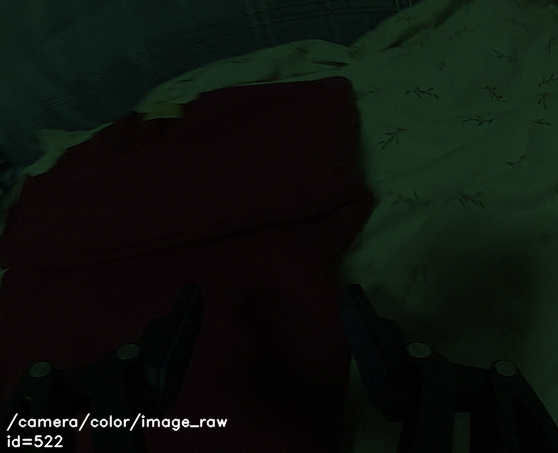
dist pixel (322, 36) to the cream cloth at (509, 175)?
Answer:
247 mm.
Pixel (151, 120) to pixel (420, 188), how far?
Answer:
291 mm.
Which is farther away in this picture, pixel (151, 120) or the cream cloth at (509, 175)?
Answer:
Pixel (151, 120).
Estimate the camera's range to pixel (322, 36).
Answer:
294 mm.
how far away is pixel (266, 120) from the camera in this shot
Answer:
224 mm.
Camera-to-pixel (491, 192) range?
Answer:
144 mm.
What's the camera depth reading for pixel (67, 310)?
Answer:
200 mm.
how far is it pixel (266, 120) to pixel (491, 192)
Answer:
162 mm.
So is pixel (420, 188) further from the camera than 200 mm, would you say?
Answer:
No.
